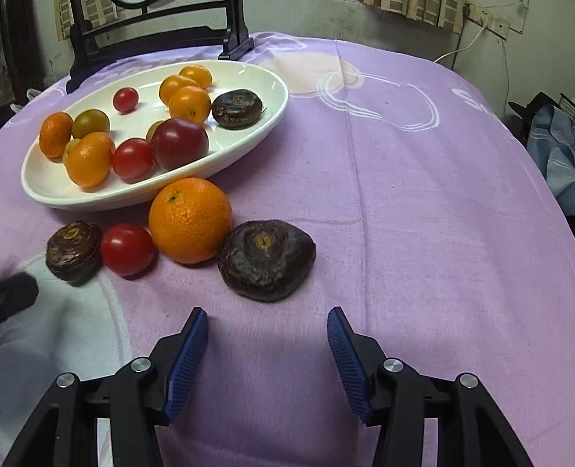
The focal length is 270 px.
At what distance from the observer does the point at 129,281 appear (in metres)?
0.13

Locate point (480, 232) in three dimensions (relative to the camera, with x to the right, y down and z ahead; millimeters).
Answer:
(142, -2, 161)

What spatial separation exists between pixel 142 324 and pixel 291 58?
388 mm

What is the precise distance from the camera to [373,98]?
0.886ft

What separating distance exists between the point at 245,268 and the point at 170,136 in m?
0.10

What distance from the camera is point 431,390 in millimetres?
67

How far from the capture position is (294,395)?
0.10 meters

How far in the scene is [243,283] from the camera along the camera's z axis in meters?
0.12

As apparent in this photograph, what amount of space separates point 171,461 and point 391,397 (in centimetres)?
9.5

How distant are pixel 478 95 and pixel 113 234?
562 millimetres

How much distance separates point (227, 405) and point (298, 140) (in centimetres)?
19.6

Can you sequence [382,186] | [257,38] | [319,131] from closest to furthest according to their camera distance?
[382,186]
[319,131]
[257,38]

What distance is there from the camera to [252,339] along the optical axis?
118 millimetres

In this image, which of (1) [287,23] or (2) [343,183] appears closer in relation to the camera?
(2) [343,183]

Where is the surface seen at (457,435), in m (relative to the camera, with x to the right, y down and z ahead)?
(0.048, 0.053, 0.047)

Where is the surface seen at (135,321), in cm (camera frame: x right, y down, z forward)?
(-7.7, 4.5, 11.7)

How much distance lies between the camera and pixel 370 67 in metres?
0.34

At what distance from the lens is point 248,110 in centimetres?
20.5

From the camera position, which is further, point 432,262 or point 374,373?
point 432,262

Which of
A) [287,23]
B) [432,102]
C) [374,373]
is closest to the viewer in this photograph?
[374,373]

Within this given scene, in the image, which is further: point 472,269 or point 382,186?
point 382,186

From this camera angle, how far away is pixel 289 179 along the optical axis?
18.6 centimetres

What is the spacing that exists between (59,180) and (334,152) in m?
0.24
